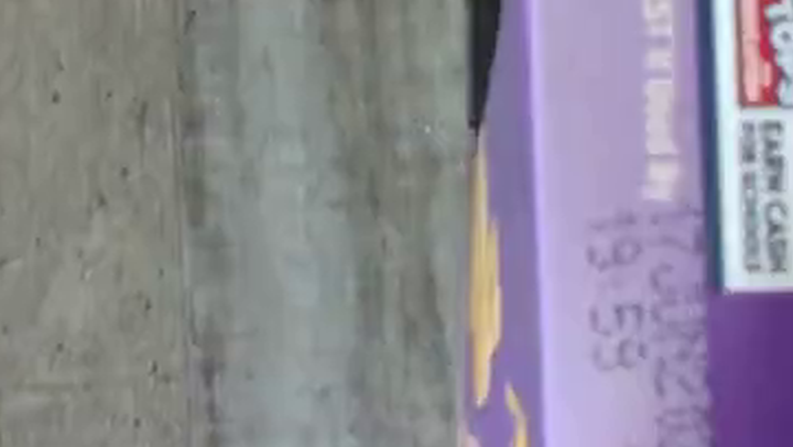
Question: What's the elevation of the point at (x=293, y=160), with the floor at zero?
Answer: 0.0 cm

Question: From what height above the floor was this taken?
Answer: 37.9 cm

